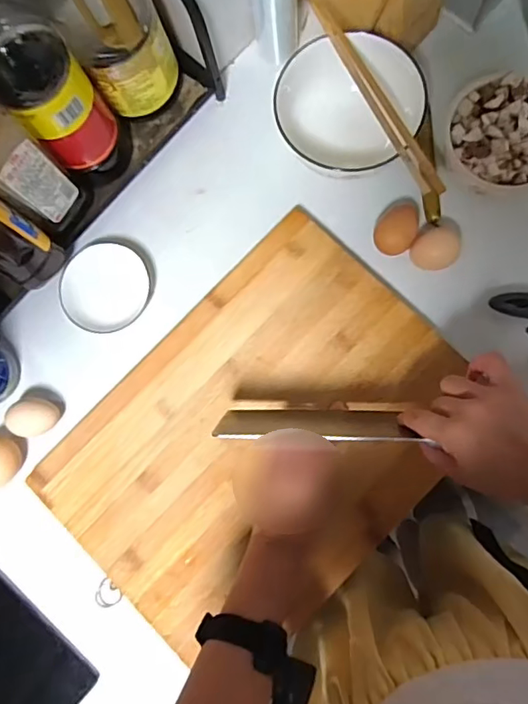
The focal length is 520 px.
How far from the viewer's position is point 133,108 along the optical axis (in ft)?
1.867

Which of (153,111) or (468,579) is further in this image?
(153,111)

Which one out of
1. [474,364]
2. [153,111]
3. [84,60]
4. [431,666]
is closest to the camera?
[431,666]

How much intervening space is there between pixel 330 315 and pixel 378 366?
2.88 inches

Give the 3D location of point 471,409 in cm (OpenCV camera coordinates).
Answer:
(16.0, 4.4, 39.7)

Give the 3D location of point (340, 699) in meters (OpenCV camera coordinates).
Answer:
(0.059, 0.268, 0.404)

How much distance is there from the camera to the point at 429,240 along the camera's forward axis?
54.5 cm

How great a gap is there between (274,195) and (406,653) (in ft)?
1.562

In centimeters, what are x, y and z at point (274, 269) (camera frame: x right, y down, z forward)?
(1.3, -9.0, 56.5)

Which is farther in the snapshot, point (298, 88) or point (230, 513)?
point (298, 88)

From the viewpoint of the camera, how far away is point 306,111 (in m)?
0.642

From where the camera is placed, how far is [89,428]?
56.9cm

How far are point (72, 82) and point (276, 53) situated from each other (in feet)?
0.805

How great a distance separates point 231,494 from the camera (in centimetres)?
54.2

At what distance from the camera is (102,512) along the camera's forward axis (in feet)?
1.793

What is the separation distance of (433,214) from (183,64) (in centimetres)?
32.9

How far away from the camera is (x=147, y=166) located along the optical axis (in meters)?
0.593

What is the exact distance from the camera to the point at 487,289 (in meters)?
0.543

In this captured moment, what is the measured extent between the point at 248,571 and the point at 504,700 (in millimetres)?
213

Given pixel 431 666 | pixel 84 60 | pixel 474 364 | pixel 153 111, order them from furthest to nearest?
pixel 153 111
pixel 84 60
pixel 474 364
pixel 431 666

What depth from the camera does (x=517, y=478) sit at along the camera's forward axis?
0.369 meters

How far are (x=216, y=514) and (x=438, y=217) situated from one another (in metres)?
0.396

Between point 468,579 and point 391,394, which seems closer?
point 468,579
